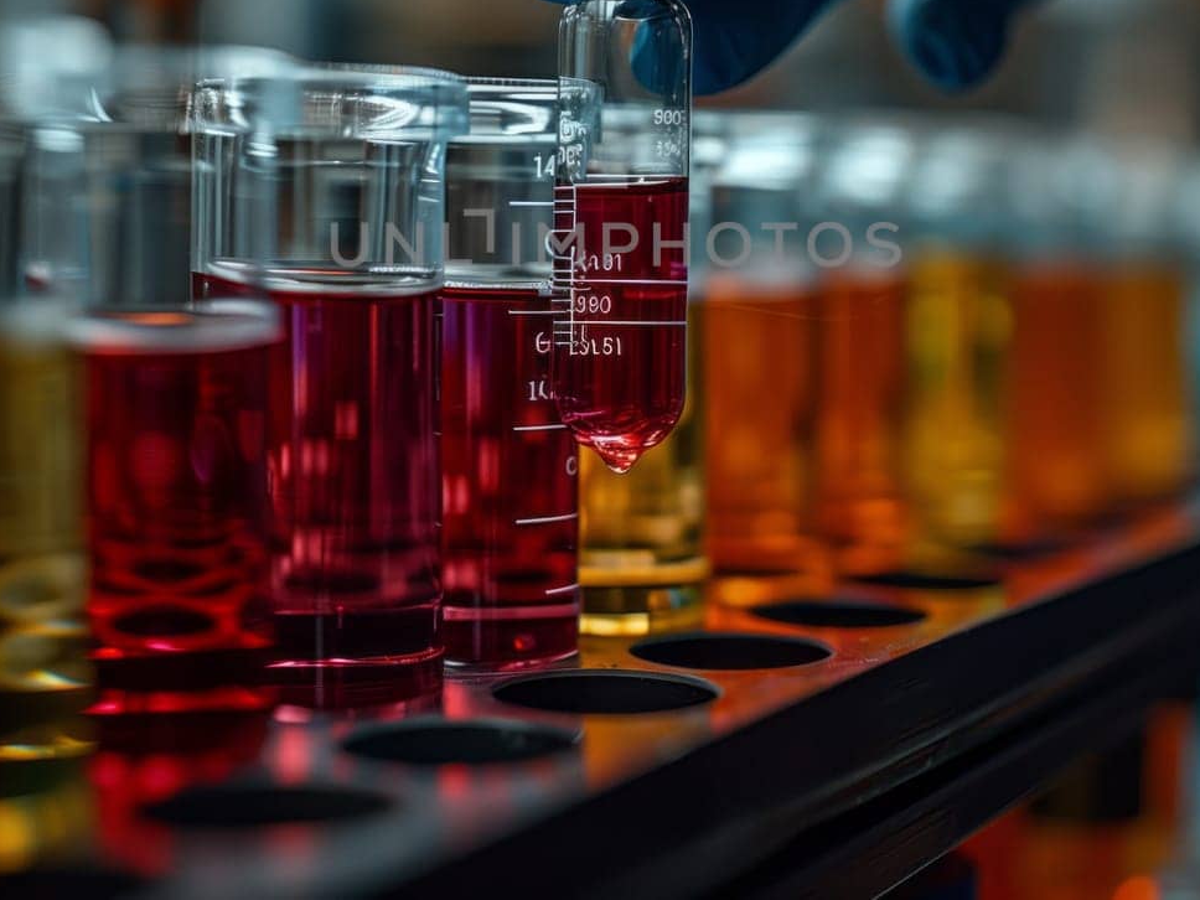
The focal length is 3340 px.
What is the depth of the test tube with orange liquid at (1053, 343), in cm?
62.2
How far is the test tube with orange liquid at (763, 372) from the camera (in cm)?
51.6
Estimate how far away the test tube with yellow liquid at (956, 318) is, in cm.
58.5
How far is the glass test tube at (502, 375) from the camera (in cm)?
42.8
